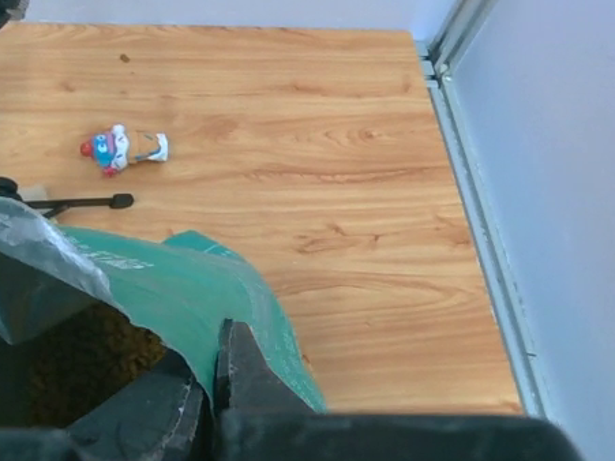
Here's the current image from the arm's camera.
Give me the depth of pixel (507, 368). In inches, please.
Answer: roughly 21.8in
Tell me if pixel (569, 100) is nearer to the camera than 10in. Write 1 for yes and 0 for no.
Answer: 0
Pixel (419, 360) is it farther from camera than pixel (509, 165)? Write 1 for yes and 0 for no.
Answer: 0
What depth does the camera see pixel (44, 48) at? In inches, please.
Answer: roughly 23.5in
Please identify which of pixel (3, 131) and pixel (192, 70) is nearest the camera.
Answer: pixel (3, 131)
